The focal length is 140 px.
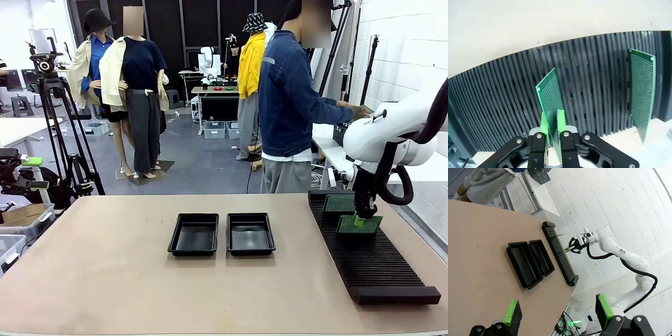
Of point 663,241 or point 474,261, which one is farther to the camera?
point 663,241

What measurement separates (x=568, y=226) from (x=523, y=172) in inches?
43.93

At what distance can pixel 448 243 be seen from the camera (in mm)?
291

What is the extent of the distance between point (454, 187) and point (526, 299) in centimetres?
180.9

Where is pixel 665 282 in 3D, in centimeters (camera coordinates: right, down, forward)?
(163.6, 46.0, 173.8)

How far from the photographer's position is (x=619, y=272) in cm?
197.0

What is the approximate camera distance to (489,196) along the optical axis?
113.8cm

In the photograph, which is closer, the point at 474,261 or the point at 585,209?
the point at 474,261

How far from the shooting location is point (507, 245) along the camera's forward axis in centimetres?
53.6

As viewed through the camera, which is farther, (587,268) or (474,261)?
(587,268)

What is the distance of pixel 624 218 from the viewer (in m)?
1.88

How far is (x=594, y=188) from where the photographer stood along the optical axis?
6.449ft

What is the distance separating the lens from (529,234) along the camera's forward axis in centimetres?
75.8

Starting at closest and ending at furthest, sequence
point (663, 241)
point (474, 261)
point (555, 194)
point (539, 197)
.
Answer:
1. point (474, 261)
2. point (539, 197)
3. point (663, 241)
4. point (555, 194)

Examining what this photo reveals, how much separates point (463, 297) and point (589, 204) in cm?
203.6

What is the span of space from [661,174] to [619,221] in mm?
1159

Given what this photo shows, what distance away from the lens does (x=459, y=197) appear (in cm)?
112.4

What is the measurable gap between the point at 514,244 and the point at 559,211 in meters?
1.74

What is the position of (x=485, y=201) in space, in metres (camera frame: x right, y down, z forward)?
(-0.709, -0.481, 1.161)

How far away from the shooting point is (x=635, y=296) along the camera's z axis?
848mm

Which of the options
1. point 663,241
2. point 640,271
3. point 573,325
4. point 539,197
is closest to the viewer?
point 640,271

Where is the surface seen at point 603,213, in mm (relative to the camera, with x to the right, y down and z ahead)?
(640, -574, 1961)

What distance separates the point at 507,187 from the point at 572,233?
159.7cm
